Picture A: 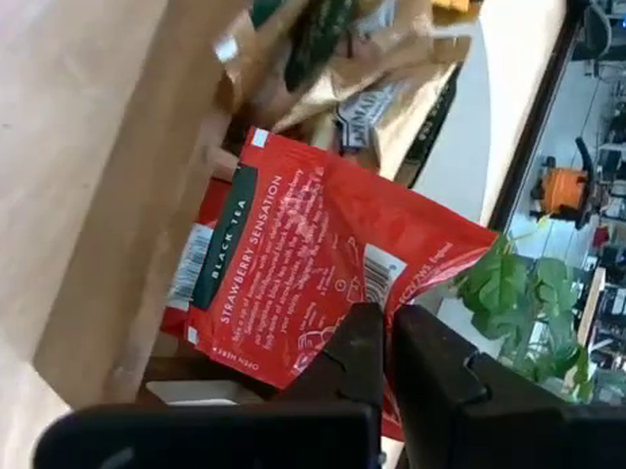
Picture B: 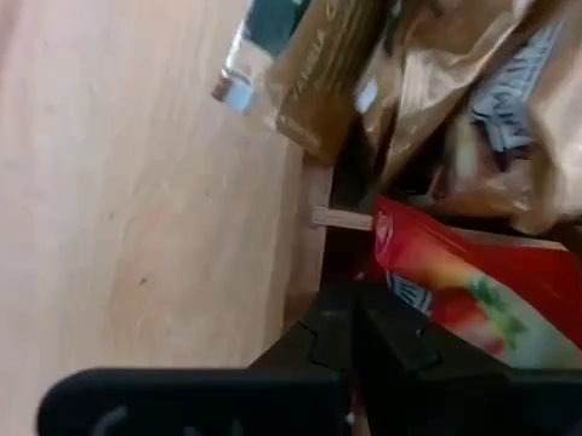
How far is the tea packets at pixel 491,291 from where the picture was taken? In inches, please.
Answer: 3.3 inches
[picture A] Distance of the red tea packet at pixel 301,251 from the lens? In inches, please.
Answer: 4.7 inches
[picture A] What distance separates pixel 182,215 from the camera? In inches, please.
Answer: 4.9 inches
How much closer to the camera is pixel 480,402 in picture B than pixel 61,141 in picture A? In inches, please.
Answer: 4.0 inches
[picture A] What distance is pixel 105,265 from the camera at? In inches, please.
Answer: 5.3 inches
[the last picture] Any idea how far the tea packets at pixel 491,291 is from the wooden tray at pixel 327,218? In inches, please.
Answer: 2.4 inches
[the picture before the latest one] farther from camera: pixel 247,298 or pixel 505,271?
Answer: pixel 505,271
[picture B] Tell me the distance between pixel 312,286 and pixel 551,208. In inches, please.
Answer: 3.3 inches
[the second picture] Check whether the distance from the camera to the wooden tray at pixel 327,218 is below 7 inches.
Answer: yes
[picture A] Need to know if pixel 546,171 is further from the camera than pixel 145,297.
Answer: yes
